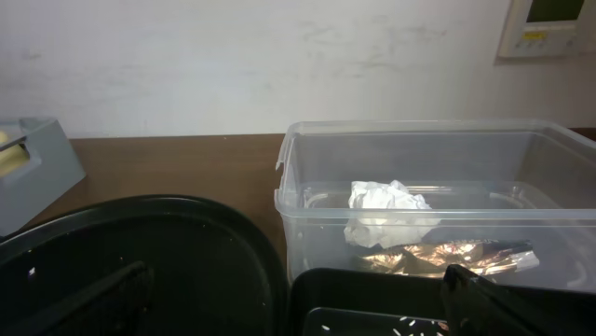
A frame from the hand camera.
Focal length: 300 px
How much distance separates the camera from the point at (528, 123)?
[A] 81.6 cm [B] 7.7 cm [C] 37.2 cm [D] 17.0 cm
[C]
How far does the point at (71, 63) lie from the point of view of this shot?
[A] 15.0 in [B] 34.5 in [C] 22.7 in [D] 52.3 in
[C]
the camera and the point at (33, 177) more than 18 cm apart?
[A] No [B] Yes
[B]
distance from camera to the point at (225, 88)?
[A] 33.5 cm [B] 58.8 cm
[B]
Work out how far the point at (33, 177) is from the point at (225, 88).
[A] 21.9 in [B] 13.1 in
[B]
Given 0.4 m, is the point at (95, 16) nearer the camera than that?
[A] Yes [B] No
[B]
